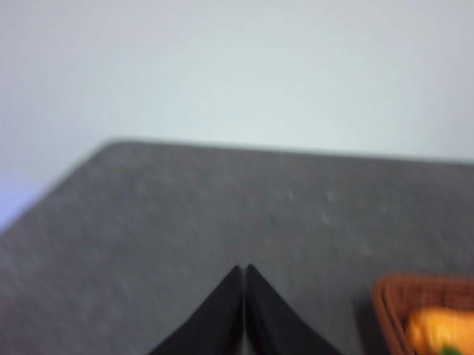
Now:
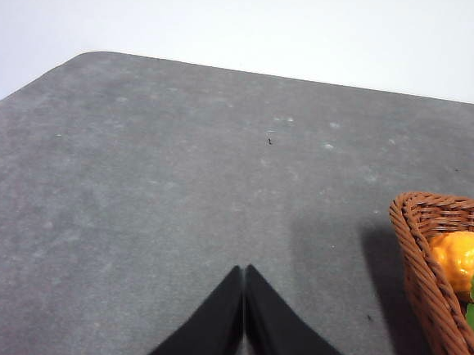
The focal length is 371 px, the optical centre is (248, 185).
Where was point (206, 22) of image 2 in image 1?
[212, 110]
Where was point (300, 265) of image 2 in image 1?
hidden
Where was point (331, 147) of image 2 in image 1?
[328, 221]
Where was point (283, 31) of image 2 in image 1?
[281, 113]
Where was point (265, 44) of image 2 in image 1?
[266, 125]
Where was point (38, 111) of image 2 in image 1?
[70, 206]
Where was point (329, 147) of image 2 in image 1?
[326, 221]
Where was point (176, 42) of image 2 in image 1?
[187, 129]
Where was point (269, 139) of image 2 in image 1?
[272, 217]
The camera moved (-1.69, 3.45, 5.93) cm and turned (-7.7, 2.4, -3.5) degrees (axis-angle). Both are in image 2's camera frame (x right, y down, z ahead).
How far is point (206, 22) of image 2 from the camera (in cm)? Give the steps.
Match in image 1: (212, 110)
Lens distortion: small
With the camera's turn undone = (212, 110) rotated by (7.7, -2.4, 3.5) degrees = (201, 53)
Shift in y = 53 − 22 = 31 px
Pixels from centre = 53 − 185 = -132 px
Depth = (focal length × move down − pixels from centre × move ahead) ÷ shift = (371 × 3.45 − (-132) × 5.93) ÷ 31 = (1279.95 − (-782.76)) ÷ 31 = 2062.71 ÷ 31 = 66.5 cm
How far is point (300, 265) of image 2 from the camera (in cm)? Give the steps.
Match in image 1: hidden, so can't triangulate
Depth ≈ 30.0 cm
